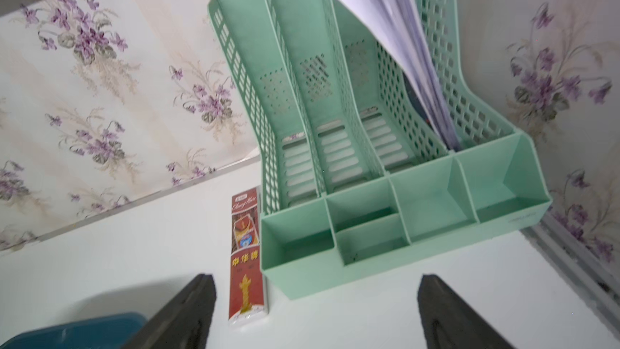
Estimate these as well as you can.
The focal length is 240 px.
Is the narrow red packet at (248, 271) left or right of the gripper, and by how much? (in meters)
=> About 0.086 meters left.
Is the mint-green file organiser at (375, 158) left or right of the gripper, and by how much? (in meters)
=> About 0.086 meters right.
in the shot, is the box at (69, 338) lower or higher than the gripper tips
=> The box at (69, 338) is lower in the shot.
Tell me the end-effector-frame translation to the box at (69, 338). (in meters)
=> Move the gripper 0.325 meters left, 0.269 meters down and 0.120 meters forward.
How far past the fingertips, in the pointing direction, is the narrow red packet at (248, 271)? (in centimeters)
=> About 16.8 centimeters, forward only.
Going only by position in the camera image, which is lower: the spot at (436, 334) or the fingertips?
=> In the camera image, the spot at (436, 334) appears lower than the fingertips.
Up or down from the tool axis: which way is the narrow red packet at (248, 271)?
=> You'd move down.
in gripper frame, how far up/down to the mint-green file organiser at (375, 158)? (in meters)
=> The gripper should go 0.067 meters down.
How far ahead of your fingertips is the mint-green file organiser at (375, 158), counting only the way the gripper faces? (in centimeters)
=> Around 22.4 centimeters forward.
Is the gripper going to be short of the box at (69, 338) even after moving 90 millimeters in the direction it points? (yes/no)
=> Yes.
